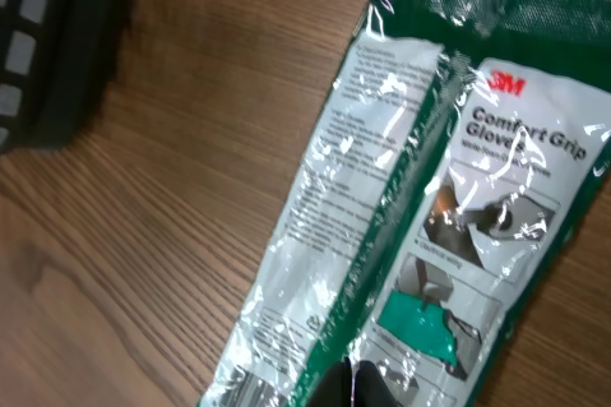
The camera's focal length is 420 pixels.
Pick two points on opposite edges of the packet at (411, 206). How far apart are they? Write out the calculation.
Physical span ≈ 12.9 cm
Edge pixels: (306, 151), (542, 274)
Span in pixels = √((542 − 306)² + (274 − 151)²) = 266 px
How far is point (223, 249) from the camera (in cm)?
26.0
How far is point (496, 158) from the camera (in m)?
0.178
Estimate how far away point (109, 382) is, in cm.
30.4
